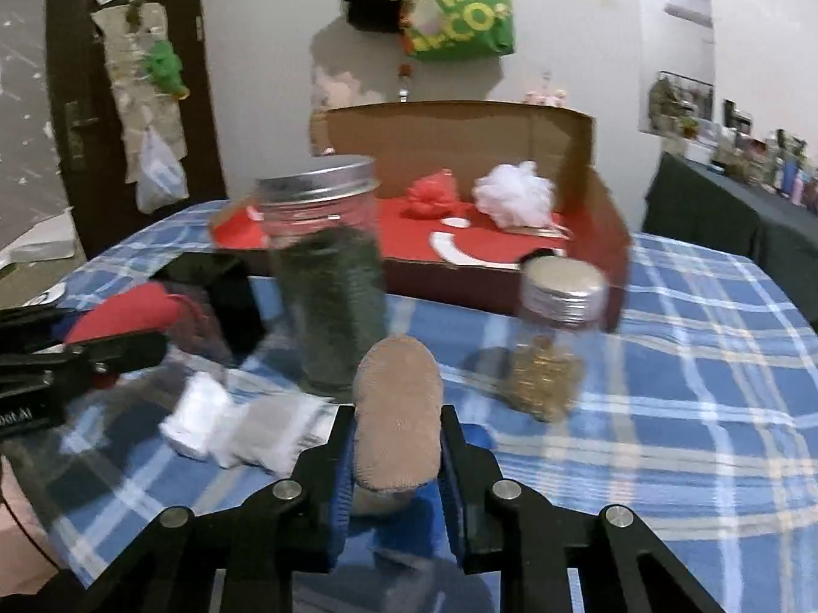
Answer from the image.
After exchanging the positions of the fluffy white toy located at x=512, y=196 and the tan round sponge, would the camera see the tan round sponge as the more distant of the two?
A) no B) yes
B
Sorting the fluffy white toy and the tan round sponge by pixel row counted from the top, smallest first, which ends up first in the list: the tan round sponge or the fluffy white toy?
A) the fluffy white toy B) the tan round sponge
A
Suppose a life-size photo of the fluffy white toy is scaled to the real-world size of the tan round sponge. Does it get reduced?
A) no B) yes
B
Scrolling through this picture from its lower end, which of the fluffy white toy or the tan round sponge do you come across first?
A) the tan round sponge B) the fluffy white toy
A
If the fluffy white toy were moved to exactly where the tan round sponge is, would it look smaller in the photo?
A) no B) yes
A
